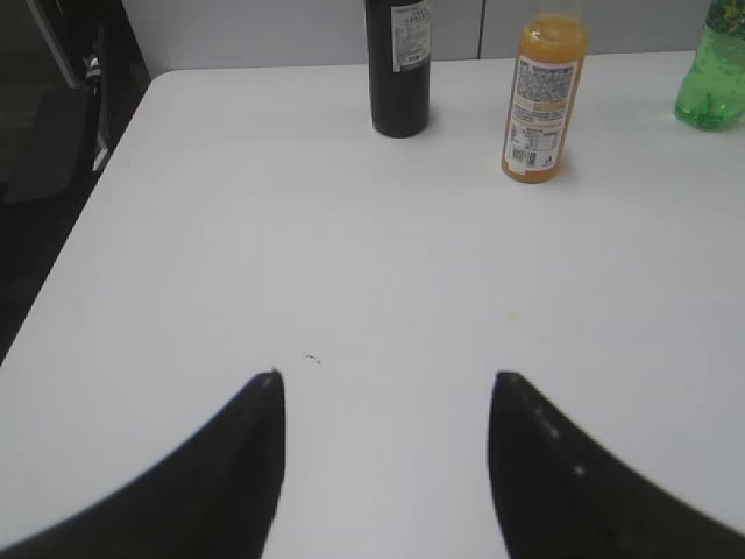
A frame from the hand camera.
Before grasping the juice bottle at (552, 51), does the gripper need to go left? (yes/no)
no
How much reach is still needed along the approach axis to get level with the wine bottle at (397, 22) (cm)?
approximately 42.4 cm
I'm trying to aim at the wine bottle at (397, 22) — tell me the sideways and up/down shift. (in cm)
1.3 cm right, then 9.3 cm up
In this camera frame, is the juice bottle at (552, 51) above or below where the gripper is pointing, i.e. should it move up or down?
up
